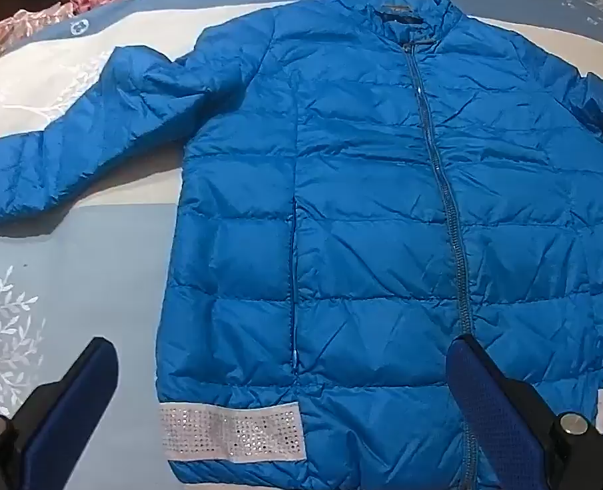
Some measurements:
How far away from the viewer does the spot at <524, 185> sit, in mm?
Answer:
333mm from the camera.
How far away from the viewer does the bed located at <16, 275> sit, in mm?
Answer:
337mm from the camera.
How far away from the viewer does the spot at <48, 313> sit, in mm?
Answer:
318mm from the camera.
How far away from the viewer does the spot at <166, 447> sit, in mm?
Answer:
235mm from the camera.
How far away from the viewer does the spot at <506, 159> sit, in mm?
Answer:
352mm from the camera.
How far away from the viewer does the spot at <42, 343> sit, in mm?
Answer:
306mm from the camera.
